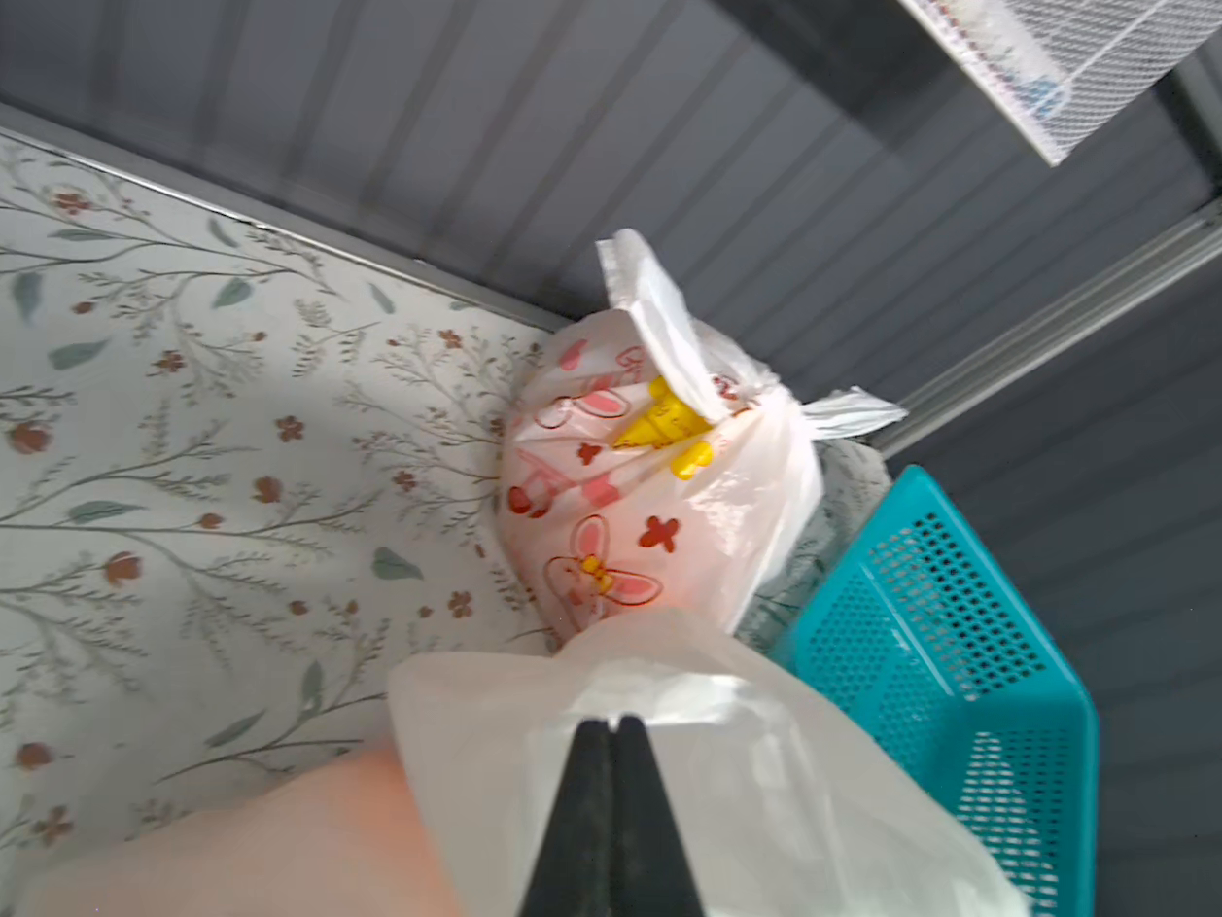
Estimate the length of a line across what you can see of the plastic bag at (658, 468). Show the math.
Actual size ≈ 20.2 cm
Edges: (553, 627), (738, 348)
Size in the image = √((738 - 553)² + (627 - 348)²) = 335 px
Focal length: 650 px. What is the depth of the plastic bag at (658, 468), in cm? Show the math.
Depth = focal length · actual size / size in the image = 650 · 20.2 / 335 = 39.2 cm
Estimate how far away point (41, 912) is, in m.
0.230
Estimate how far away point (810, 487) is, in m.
0.415
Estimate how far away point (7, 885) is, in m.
0.235
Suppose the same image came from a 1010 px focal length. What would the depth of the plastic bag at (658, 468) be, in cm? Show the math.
Depth = focal length · actual size / size in the image = 1010 · 20.2 / 335 = 60.9 cm
